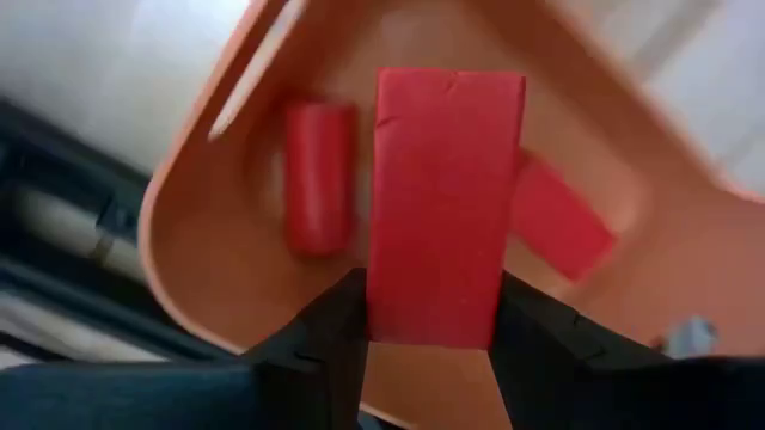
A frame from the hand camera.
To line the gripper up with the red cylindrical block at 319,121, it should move 3.5 cm left and 4.0 cm up.
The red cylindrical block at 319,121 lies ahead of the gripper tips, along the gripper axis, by 5.2 cm.
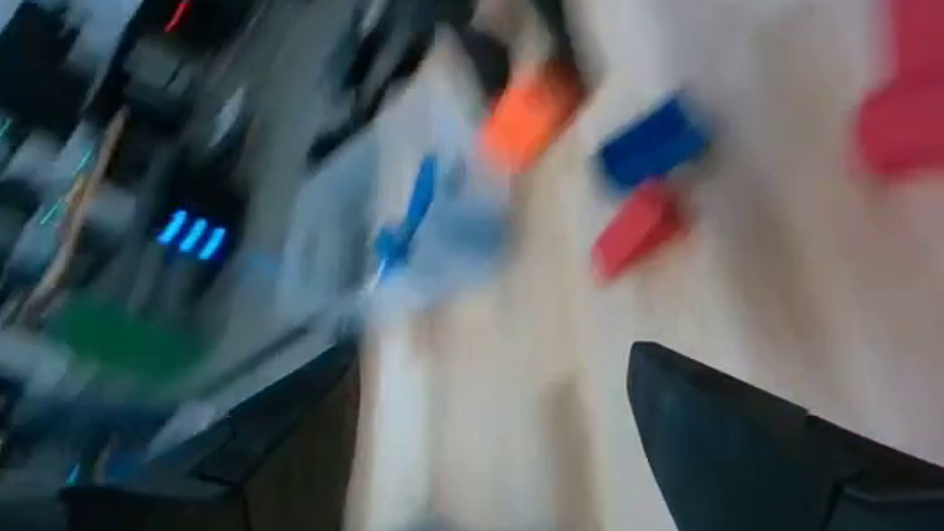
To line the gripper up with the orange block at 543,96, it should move 2.6 cm right and 4.4 cm up.
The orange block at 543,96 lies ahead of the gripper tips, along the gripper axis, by 11.4 cm.
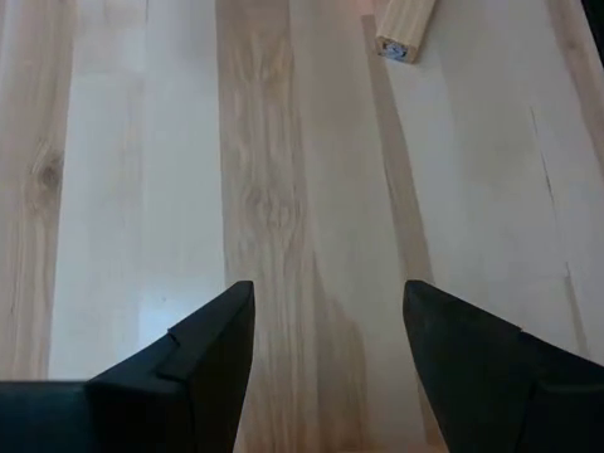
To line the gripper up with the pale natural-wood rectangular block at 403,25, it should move 5.5 cm right and 8.7 cm up.
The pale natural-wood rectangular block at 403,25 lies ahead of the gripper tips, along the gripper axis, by 16.6 cm.
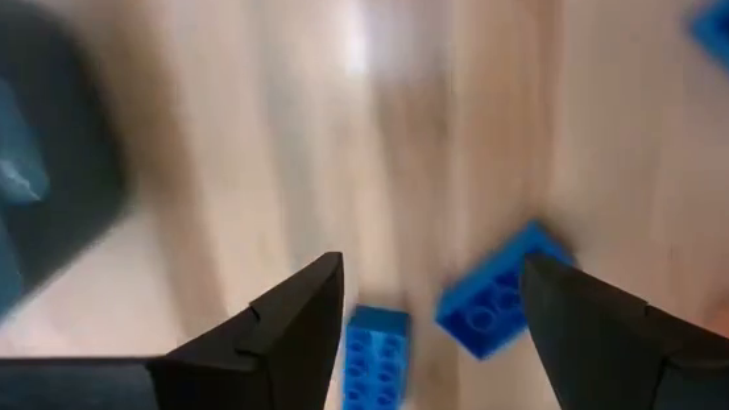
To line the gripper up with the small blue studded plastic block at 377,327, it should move 1.7 cm left and 7.9 cm down.
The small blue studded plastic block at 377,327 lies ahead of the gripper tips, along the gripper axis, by 8.4 cm.
